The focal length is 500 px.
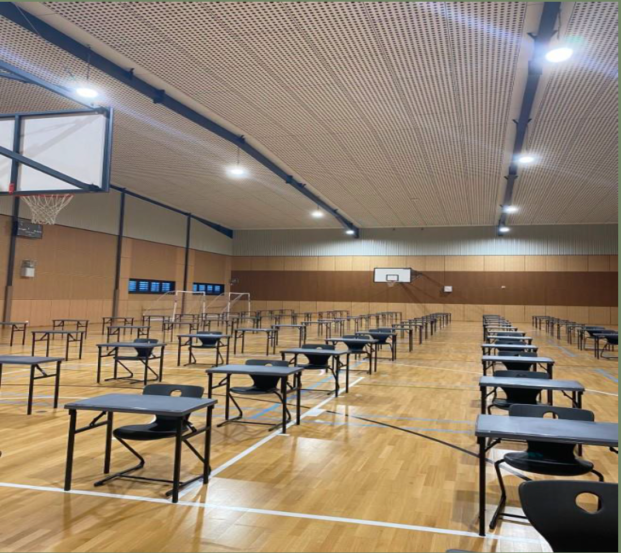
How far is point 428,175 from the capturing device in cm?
1669

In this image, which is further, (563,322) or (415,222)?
(415,222)

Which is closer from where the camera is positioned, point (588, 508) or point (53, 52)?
point (588, 508)

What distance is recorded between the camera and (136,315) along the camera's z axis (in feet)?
77.4

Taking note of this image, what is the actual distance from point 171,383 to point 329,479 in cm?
511

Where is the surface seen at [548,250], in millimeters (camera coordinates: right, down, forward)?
(13121, -1448, 27578)

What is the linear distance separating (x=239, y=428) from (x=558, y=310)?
86.1ft

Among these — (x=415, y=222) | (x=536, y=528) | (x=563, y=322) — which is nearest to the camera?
(x=536, y=528)

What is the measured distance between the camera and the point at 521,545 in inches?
120

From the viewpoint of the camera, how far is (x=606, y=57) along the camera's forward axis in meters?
8.35

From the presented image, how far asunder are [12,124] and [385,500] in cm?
577

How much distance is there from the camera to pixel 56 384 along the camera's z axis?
6262 mm

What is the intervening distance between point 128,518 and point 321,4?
6.78m

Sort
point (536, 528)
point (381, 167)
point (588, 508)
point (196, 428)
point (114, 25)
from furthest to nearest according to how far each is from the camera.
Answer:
point (381, 167) → point (114, 25) → point (196, 428) → point (588, 508) → point (536, 528)

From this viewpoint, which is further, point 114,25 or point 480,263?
point 480,263

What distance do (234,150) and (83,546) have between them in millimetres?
13109

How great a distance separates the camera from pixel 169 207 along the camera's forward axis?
82.6 feet

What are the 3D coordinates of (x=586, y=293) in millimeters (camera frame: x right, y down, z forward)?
(14944, 901, 27047)

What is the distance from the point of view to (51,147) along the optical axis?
5781 mm

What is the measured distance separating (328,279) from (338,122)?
1948cm

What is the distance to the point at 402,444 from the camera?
201 inches

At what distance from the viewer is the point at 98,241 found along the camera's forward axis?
21188 millimetres

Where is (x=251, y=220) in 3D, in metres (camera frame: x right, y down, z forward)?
(-3.37, -3.18, 28.61)
